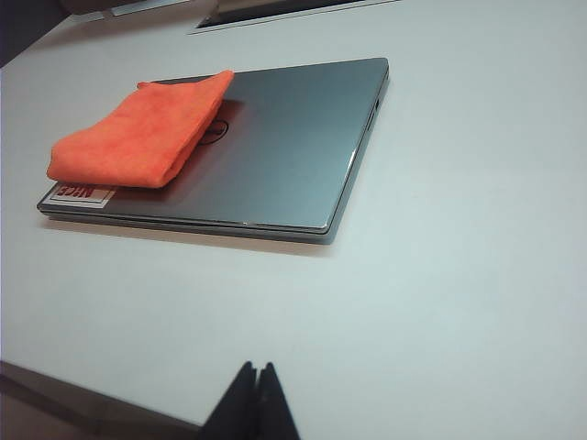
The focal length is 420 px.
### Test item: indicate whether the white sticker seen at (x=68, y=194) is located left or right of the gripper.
left

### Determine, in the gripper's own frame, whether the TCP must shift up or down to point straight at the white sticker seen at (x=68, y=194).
It's down in the gripper's frame.

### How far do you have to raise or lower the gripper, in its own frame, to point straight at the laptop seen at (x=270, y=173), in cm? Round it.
Move 7 centimeters down.

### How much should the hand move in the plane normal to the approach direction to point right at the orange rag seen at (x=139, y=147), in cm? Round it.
Go 16 centimeters left and 7 centimeters down.

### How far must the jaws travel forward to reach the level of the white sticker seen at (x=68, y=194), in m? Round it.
Close to 0.31 meters.

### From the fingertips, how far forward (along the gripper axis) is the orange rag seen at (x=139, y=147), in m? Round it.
Around 0.33 meters to go.

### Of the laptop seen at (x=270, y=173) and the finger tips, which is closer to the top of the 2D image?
The laptop seen at (x=270, y=173) is nearer the top of the 2D image than the finger tips.

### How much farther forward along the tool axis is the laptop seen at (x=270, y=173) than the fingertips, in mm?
Close to 260 millimeters.

